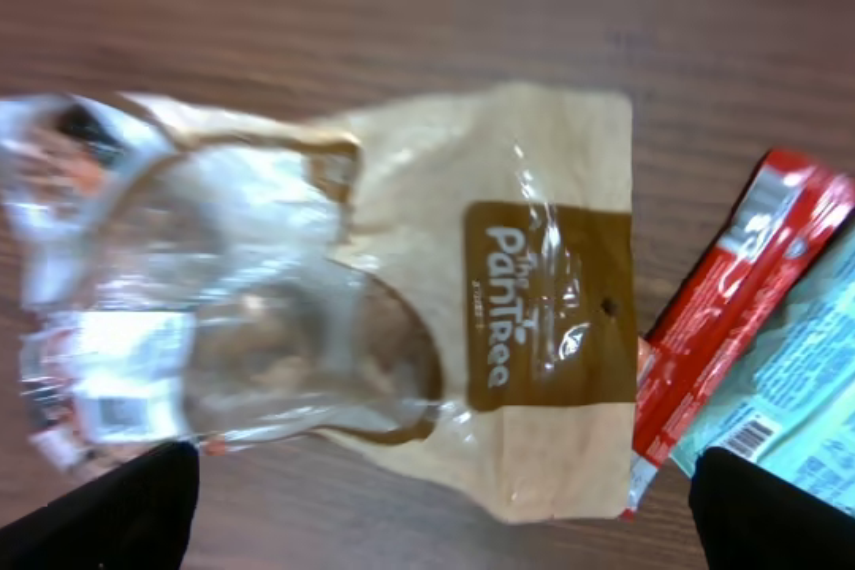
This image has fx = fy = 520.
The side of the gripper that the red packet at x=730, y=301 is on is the right.
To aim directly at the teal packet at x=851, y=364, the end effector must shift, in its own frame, down.
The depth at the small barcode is 19.2 cm.
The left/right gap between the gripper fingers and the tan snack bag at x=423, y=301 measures 0.9 cm left.
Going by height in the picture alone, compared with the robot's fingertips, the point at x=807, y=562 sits lower.
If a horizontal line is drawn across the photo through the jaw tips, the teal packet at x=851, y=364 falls above it.
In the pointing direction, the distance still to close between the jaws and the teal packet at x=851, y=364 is 8.1 cm.
